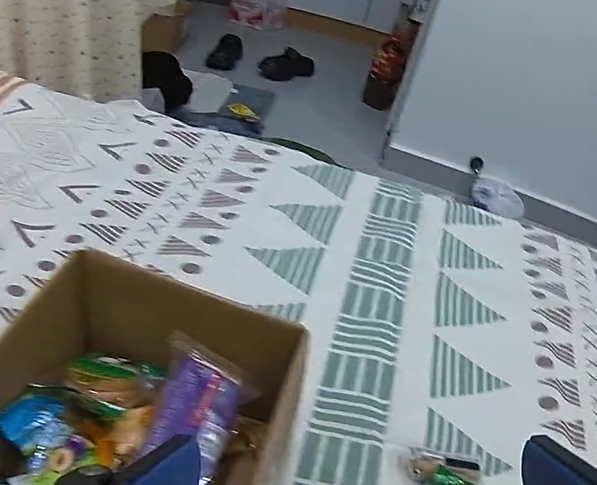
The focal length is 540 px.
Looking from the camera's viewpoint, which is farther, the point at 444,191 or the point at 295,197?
the point at 444,191

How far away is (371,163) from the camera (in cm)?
161.5

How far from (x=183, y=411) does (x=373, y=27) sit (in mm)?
2594

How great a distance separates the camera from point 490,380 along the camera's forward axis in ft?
1.360

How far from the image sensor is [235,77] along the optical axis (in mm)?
1943

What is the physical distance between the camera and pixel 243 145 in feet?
2.098

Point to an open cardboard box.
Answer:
(276,401)

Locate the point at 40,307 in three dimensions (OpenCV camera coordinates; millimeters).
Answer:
(-146, 32, 276)

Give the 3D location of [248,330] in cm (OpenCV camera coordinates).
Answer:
(-2.8, 4.9, 29.9)

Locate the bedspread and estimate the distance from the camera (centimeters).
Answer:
(442, 278), 50.7 centimeters

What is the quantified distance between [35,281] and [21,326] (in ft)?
0.561

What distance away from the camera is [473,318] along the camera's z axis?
1.552 ft

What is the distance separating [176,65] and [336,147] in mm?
578

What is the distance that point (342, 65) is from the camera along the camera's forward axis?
7.317ft

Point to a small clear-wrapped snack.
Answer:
(431,466)

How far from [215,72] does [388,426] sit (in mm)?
1821

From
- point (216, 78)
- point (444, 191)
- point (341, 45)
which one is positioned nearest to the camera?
point (444, 191)

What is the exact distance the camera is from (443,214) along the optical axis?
1.965 ft

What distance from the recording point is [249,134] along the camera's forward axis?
161.2 centimetres

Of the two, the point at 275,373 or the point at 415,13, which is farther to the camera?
the point at 415,13
